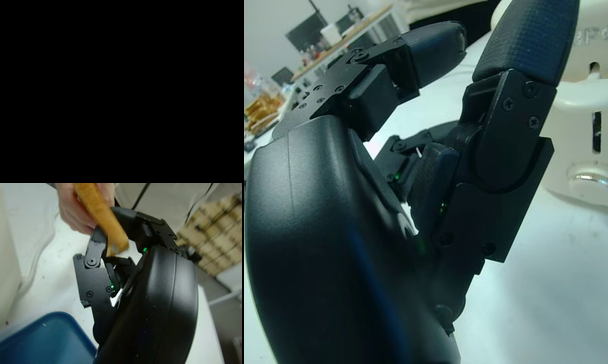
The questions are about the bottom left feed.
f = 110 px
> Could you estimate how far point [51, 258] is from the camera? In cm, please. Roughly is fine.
Depth: 25 centimetres.
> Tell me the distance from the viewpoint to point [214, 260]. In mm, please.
3105 millimetres from the camera.
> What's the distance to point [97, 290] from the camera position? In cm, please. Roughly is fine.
It's 7 centimetres away.
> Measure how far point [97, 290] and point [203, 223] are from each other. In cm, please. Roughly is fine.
Just about 349 centimetres.
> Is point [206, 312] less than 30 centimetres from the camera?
No.
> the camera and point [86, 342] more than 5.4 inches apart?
Yes.
